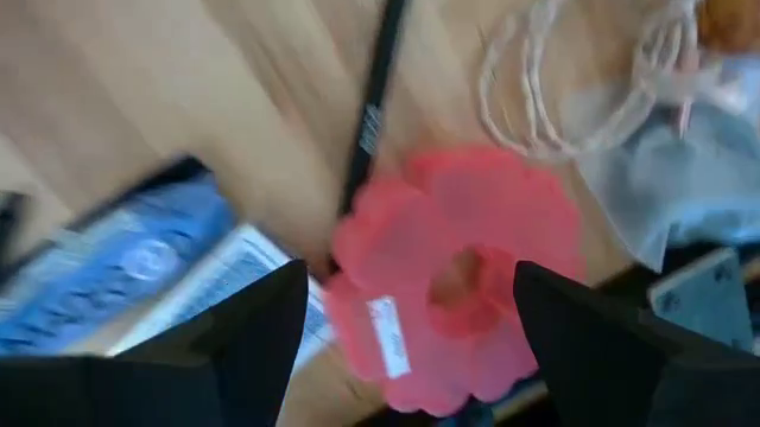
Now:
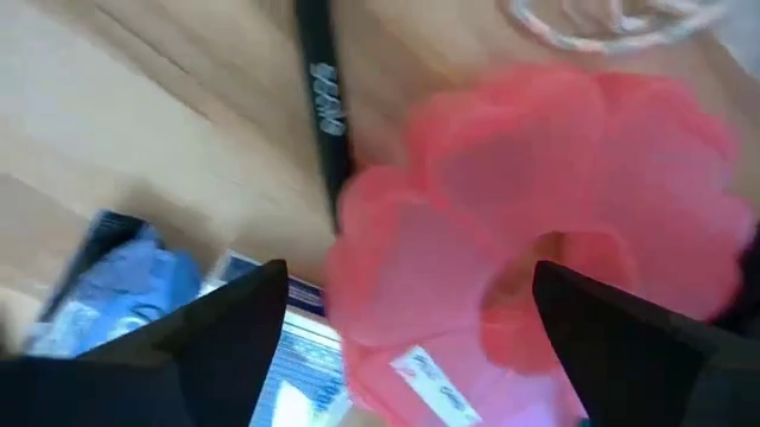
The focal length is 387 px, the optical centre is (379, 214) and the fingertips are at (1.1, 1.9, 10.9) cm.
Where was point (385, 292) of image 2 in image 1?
[383, 248]
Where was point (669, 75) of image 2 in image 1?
[552, 176]
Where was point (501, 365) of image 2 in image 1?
[436, 330]
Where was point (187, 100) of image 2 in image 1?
[274, 97]
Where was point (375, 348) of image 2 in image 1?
[360, 288]
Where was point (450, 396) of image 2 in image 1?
[396, 343]
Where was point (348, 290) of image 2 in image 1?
[358, 242]
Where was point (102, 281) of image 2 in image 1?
[163, 203]
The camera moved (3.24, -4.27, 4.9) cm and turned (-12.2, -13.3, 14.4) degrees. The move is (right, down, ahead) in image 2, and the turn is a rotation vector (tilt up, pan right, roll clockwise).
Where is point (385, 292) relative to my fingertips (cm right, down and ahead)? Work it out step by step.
In image 1: (383, 248)
Lens distortion: small
Without the rotation = (383, 248) rotated by (12.2, 13.3, -14.4) degrees = (472, 152)
Parallax in y = 152 − 292 = -140 px
Pixels from centre = 152 − 214 = -62 px
Depth = (focal length × move down − pixels from centre × move ahead) / parallax = (387 × (-4.27) − (-62) × 4.9) / (-140) = (-1652.49 − (-303.8)) / (-140) = -1348.69 / (-140) = 9.6 cm
Right of the camera = (x − centre x) × depth / focal length = (385 − 379) × 9.6 / 387 = 0.1 cm
Down from the camera = (y − centre y) × depth / focal length = (292 − 214) × 9.6 / 387 = 1.9 cm
From the fingertips = (right, down, depth) − fingertips = (0.1, 1.9, 9.6) − (1.1, 1.9, 10.9) = (-1.0, 0.0, -1.3) cm
If I closed now, would that point be between the fingertips? yes
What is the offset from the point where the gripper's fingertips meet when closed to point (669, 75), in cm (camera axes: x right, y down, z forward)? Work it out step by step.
In image 1: (552, 176)
Lens distortion: small
Without the rotation = (552, 176) rotated by (12.2, 13.3, -14.4) degrees = (659, 12)
Parallax in y = 12 − 75 = -63 px
Pixels from centre = 12 − 214 = -202 px
Depth = (focal length × move down − pixels from centre × move ahead) / parallax = (387 × (-4.27) − (-202) × 4.9) / (-63) = (-1652.49 − (-989.8)) / (-63) = -662.69 / (-63) = 10.5 cm
Right of the camera = (x − centre x) × depth / focal length = (669 − 379) × 10.5 / 387 = 7.9 cm
Down from the camera = (y − centre y) × depth / focal length = (75 − 214) × 10.5 / 387 = -3.8 cm
From the fingertips = (right, down, depth) − fingertips = (7.9, -3.8, 10.5) − (1.1, 1.9, 10.9) = (6.8, -5.7, -0.4) cm
If I closed now, would that point be between the fingertips? no
